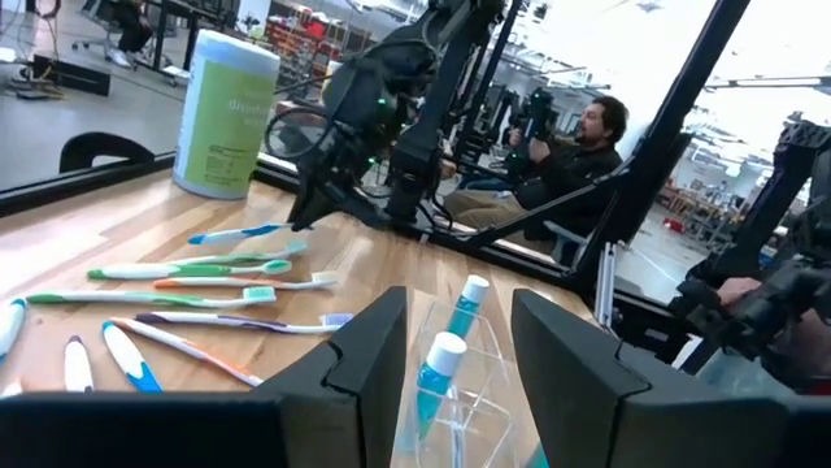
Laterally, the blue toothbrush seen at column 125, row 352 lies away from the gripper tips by 26.9 centimetres left.
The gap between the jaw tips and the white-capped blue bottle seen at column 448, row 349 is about 24.0 centimetres.
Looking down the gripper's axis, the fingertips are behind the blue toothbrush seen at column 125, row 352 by 21.2 centimetres.
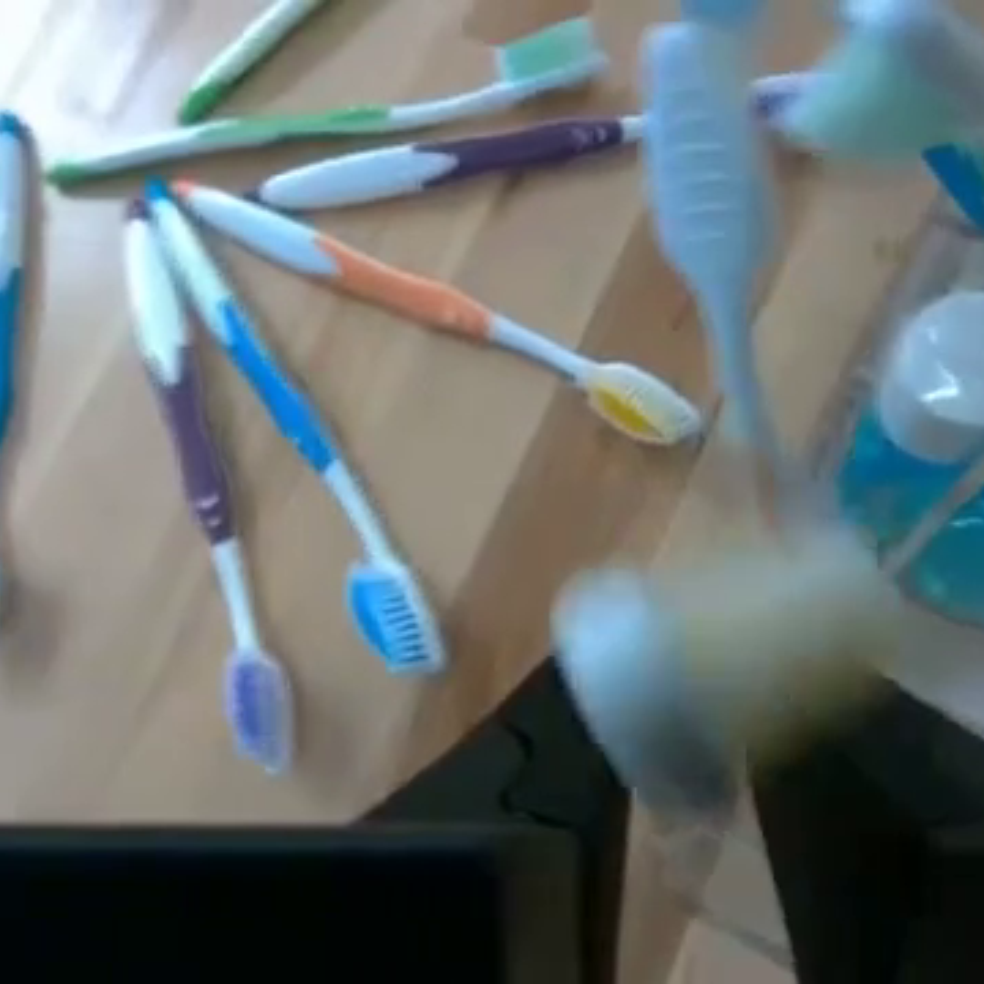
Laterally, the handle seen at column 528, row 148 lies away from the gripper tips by 3.3 centimetres left.
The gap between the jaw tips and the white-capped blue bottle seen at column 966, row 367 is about 8.5 centimetres.
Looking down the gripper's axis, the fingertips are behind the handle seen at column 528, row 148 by 20.3 centimetres.
